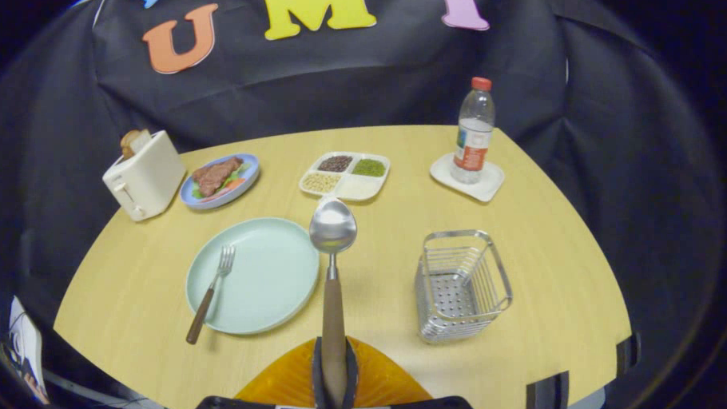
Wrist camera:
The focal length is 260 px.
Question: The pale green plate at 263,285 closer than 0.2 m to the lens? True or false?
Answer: false

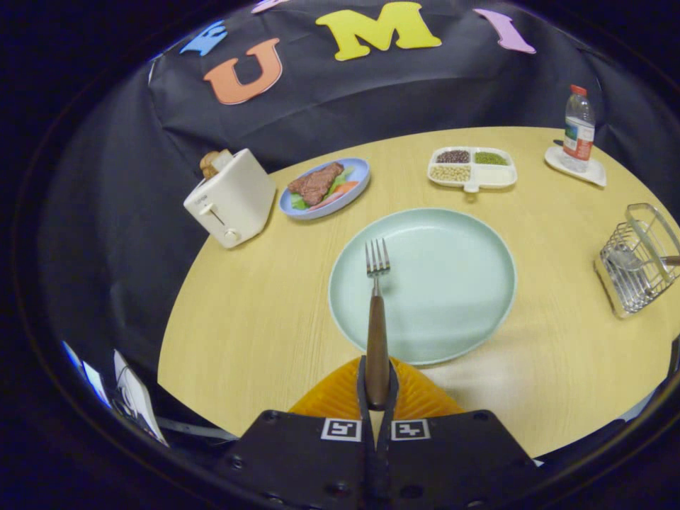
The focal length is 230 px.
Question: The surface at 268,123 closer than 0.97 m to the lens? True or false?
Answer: true

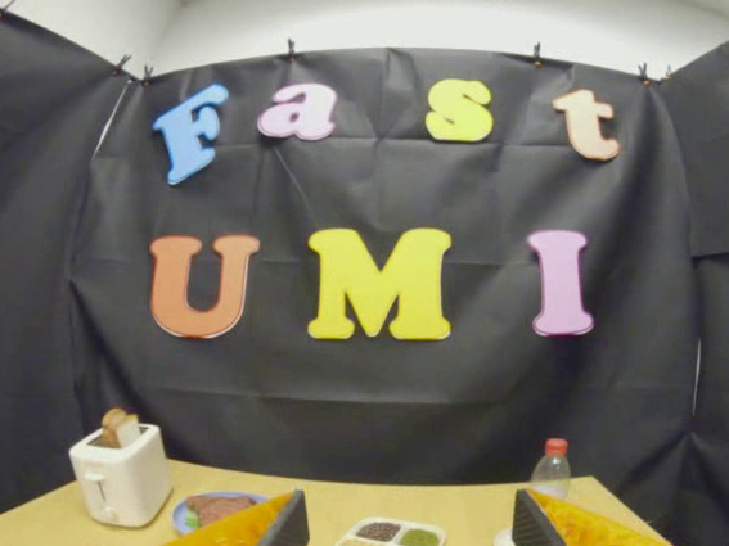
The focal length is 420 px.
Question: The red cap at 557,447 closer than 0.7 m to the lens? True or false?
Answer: true

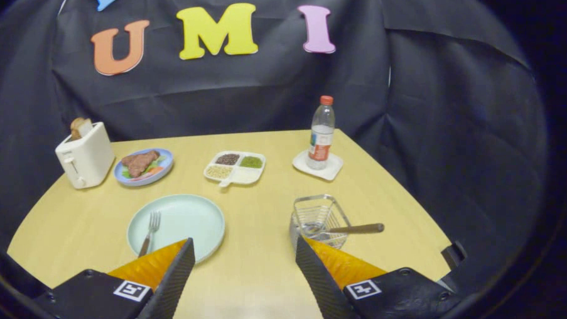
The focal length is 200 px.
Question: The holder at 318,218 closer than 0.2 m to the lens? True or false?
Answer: false

